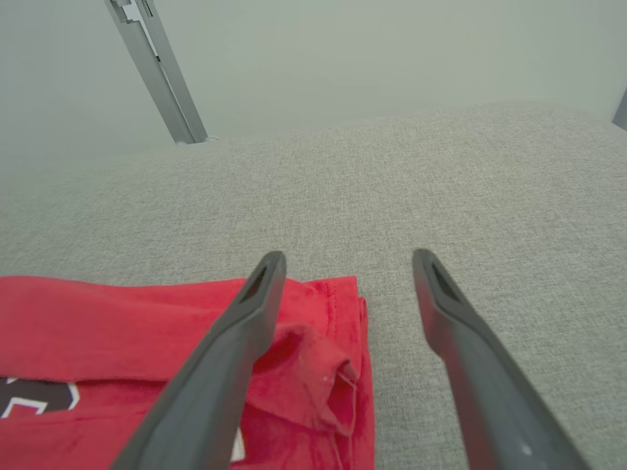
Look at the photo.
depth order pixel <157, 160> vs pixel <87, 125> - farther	pixel <87, 125>
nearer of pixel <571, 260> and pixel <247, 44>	pixel <571, 260>
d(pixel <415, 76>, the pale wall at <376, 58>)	8.7 cm
